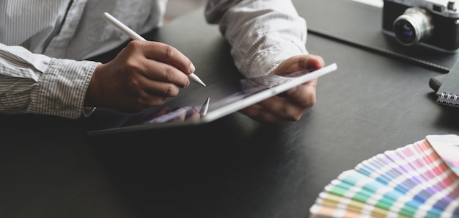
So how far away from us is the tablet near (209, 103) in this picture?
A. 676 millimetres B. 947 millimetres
B
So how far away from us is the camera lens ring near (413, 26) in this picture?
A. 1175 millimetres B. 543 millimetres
A
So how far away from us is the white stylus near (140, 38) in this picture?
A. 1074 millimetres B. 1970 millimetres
A
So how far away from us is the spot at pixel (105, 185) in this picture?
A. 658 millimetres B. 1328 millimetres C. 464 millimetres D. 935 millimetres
D
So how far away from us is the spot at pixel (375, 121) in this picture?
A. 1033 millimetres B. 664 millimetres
A
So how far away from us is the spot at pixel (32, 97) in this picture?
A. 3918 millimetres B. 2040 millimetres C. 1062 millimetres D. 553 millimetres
C
